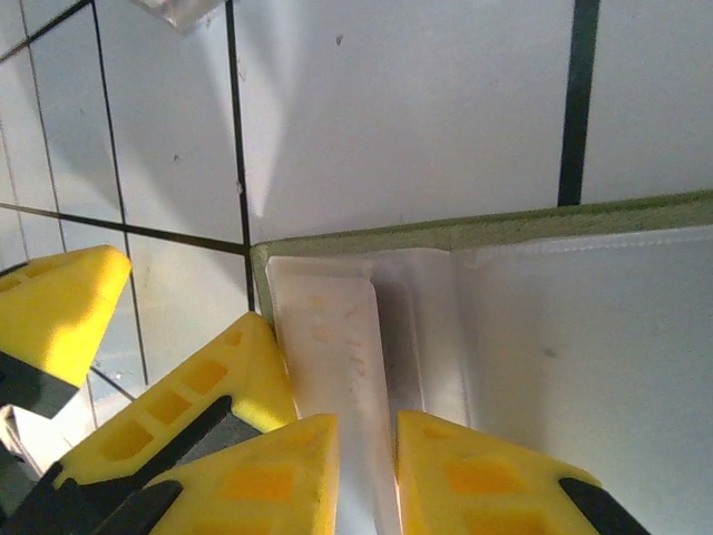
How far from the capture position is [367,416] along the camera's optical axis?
0.11 metres

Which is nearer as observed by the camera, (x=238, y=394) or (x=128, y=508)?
(x=128, y=508)

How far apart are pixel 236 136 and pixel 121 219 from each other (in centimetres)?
10.6

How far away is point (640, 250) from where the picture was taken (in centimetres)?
7.3

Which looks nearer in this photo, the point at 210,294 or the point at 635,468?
the point at 635,468

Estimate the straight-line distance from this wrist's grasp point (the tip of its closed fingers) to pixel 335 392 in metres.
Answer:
0.03

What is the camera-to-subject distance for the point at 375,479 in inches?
4.56

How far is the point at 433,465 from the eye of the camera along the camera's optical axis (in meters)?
0.07

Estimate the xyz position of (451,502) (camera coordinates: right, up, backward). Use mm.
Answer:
(13, -30, -58)

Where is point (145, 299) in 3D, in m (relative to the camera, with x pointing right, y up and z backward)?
(-0.102, -0.013, -0.211)

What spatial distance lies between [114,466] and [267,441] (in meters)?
0.04

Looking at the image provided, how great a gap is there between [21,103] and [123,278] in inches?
7.02

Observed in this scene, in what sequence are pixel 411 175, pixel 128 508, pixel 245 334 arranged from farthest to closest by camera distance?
pixel 245 334
pixel 411 175
pixel 128 508

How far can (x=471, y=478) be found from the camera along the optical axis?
68mm

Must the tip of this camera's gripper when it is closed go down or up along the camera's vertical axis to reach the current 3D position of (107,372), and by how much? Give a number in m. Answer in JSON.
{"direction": "down", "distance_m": 0.028}

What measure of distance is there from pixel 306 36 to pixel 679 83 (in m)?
0.08

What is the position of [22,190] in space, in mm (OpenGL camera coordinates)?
(-244, 60, -319)

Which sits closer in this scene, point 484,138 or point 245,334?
point 484,138

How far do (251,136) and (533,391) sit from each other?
0.345 feet

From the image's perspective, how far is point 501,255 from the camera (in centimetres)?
8.9

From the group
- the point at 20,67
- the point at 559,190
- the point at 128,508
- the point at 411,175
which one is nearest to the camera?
the point at 128,508

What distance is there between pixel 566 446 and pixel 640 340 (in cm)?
2.7

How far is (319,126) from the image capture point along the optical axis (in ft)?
0.38

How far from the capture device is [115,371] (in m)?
0.26

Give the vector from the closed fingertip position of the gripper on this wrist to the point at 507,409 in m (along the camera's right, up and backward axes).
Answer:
(0.030, 0.005, -0.001)

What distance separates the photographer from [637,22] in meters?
0.07

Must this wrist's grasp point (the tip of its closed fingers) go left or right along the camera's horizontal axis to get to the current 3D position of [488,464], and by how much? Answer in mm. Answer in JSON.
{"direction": "right", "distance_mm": 19}
